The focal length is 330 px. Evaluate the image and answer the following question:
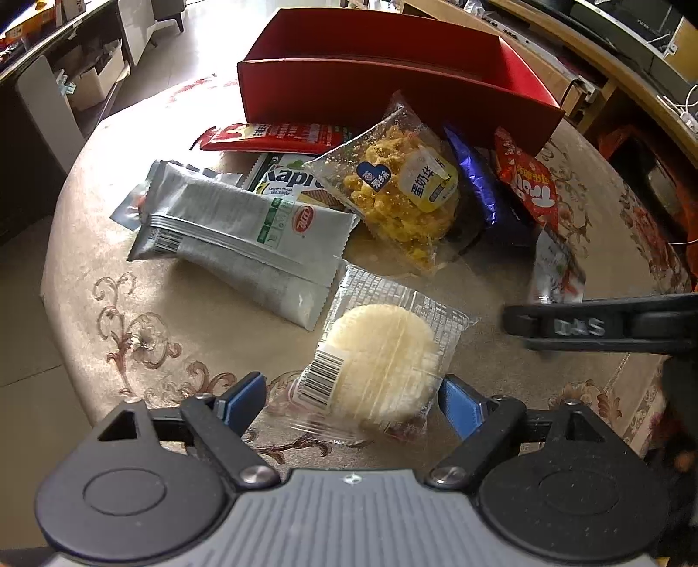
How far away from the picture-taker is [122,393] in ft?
0.504

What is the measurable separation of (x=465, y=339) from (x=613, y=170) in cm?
35.3

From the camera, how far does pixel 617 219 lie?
0.258m

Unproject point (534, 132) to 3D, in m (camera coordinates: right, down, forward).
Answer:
(0.168, -0.157, 0.235)

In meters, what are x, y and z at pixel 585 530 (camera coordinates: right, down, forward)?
(0.041, 0.040, 0.035)

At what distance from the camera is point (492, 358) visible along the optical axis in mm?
186

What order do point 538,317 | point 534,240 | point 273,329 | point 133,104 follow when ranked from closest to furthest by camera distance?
point 538,317, point 273,329, point 534,240, point 133,104

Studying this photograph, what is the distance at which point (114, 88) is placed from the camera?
53.0cm

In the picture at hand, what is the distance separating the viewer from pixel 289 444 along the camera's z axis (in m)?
0.156

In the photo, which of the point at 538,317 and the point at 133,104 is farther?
the point at 133,104

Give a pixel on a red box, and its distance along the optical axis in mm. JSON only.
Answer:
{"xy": [393, 83], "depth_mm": 206}

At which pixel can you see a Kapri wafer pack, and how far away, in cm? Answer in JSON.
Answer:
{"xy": [288, 179], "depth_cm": 20.3}

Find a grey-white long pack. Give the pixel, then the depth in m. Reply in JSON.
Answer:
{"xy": [236, 236], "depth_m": 0.171}

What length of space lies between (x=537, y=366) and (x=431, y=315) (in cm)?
10.8

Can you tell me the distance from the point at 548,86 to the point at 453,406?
0.547 m

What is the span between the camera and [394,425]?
12.1 centimetres

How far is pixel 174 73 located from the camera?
776 millimetres

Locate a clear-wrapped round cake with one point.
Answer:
(384,362)

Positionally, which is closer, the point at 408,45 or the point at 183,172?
the point at 183,172

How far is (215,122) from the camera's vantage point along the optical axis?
0.247m

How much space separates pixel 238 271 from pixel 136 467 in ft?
0.424

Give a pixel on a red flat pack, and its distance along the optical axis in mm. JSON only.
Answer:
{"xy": [279, 135], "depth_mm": 213}
